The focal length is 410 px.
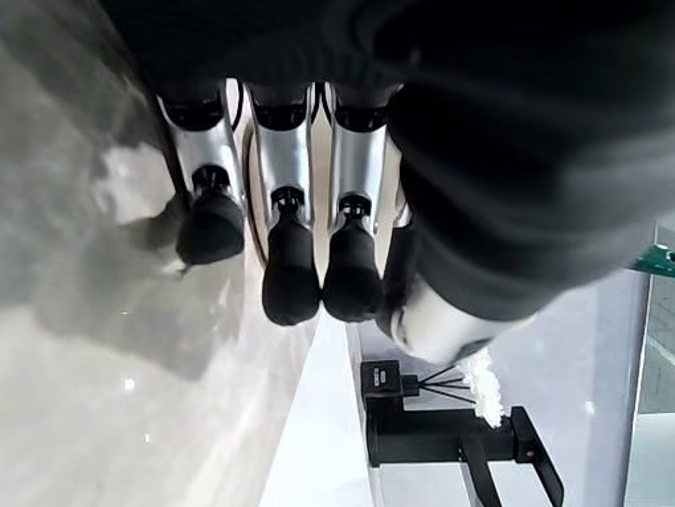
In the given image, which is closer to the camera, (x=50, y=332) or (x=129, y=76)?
(x=50, y=332)

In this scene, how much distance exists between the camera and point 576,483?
0.591m

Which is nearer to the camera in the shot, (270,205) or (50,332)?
(50,332)

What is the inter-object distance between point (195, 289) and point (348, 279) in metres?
0.043

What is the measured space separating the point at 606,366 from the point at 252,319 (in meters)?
0.536

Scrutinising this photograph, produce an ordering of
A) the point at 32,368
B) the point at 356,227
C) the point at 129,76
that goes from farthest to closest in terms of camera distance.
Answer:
the point at 356,227
the point at 129,76
the point at 32,368

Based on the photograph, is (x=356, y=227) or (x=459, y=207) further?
(x=356, y=227)

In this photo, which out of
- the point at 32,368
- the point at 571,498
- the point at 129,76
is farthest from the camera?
the point at 571,498

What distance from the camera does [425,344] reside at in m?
0.120

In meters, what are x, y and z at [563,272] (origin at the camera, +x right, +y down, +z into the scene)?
(0.039, 0.003, 0.072)

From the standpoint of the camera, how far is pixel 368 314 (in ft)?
0.387

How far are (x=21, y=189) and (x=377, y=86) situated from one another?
6.1cm

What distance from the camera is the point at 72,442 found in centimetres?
6.8

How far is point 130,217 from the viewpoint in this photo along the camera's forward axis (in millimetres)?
88

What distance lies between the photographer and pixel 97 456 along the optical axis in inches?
2.92

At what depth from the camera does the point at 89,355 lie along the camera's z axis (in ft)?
0.240

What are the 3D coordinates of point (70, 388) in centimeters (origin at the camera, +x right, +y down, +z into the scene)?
(-4.5, 2.3, 6.8)

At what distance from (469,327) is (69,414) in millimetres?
86

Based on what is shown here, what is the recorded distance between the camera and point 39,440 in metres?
0.062

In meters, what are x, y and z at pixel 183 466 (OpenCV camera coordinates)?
(-0.040, 0.056, 0.106)

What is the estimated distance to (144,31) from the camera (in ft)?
0.230

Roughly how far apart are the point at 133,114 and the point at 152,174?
1.4 cm

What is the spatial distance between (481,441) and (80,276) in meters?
0.449
